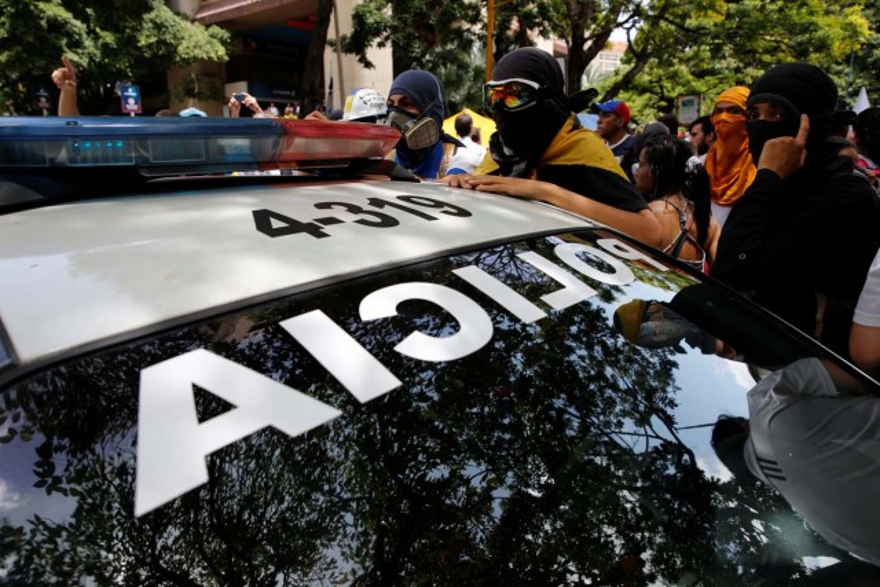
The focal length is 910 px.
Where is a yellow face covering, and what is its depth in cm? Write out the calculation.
Pixel: (729, 157)
Endpoints: (728, 205), (732, 88)
Size in the image = sqrt((732 - 728)^2 + (205 - 88)^2) = 117 px
Actual size ≈ 37.1 cm
Distance = focal length * actual size / size in the image = 910 * 37.1 / 117 = 288.6 cm
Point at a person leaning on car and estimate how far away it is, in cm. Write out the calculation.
Pixel: (552, 149)
Endpoints: (488, 83), (653, 245)
Size in the image = sqrt((653 - 488)^2 + (245 - 83)^2) = 231 px
Actual size ≈ 54.3 cm
Distance = focal length * actual size / size in the image = 910 * 54.3 / 231 = 213.9 cm
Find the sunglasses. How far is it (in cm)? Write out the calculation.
Pixel: (509, 95)
Endpoints: (483, 98), (539, 90)
Size in the image = sqrt((539 - 483)^2 + (98 - 90)^2) = 57 px
Actual size ≈ 13.5 cm
Distance = focal length * actual size / size in the image = 910 * 13.5 / 57 = 215.5 cm
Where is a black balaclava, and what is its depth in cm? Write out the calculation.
Pixel: (534, 117)
Endpoints: (525, 161), (536, 48)
Size in the image = sqrt((536 - 525)^2 + (161 - 48)^2) = 114 px
Actual size ≈ 26.9 cm
Distance = focal length * actual size / size in the image = 910 * 26.9 / 114 = 214.7 cm
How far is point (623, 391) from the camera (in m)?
1.321
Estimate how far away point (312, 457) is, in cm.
114.8
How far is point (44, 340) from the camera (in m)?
1.133
